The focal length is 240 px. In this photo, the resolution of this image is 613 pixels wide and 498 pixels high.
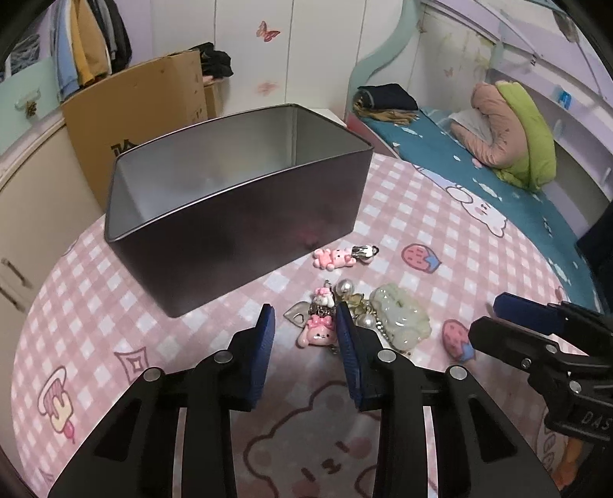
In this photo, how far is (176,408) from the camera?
61mm

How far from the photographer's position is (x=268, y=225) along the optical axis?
0.118m

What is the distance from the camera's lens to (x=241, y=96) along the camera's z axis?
3.687ft

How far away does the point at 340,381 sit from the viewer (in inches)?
4.21

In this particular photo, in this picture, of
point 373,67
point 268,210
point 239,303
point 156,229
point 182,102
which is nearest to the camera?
point 156,229

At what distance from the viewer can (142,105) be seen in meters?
0.465

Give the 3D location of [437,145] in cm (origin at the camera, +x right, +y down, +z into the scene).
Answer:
(67.6, -53.9, 102.1)

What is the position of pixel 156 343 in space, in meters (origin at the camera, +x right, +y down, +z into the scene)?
(-0.086, 0.054, 0.110)

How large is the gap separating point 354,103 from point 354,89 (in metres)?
0.107

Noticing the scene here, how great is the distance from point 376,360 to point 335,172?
90mm

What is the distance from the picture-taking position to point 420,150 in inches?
37.18

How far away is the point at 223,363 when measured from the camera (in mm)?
73

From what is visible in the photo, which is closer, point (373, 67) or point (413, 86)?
point (373, 67)

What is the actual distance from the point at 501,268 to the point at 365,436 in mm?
179

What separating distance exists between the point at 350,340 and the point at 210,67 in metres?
1.170

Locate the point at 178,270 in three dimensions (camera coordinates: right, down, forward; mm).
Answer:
(-60, 10, 100)

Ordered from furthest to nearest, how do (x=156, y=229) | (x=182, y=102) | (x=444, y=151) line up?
1. (x=444, y=151)
2. (x=182, y=102)
3. (x=156, y=229)

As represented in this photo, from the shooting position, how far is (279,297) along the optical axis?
0.137 m

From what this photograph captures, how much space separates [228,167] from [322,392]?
17.3 cm

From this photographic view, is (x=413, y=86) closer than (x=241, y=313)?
No

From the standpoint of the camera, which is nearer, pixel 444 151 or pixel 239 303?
pixel 239 303

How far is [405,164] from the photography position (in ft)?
0.821

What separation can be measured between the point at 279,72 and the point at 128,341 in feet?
4.649
